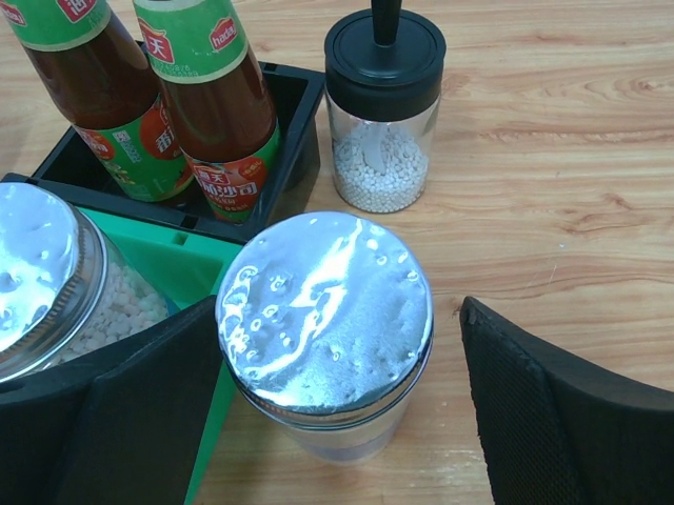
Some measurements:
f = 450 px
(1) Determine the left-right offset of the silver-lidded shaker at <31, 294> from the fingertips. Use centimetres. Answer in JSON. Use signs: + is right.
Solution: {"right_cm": -7.8}
